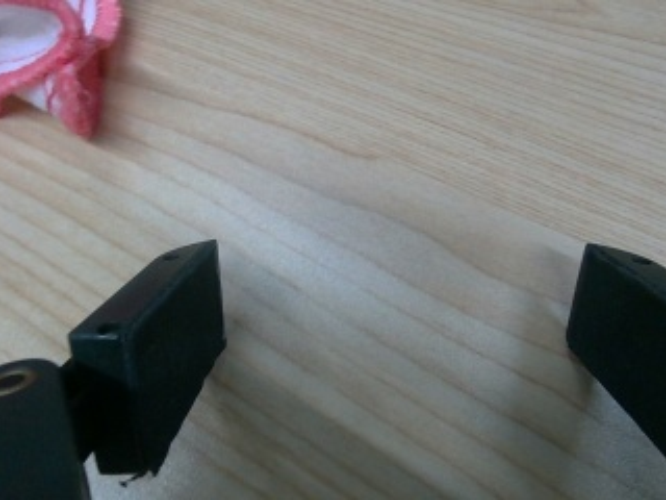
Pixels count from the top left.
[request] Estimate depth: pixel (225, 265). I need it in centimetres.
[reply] Around 11.1 centimetres.
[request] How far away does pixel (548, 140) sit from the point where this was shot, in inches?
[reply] Approximately 4.9 inches.
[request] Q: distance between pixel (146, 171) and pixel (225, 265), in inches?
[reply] It comes to 1.5 inches.
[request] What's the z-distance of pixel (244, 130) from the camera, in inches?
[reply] I'd estimate 5.2 inches.
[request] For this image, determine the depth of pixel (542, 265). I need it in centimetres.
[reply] Roughly 10.8 centimetres.
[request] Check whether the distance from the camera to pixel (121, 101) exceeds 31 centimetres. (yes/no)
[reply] no
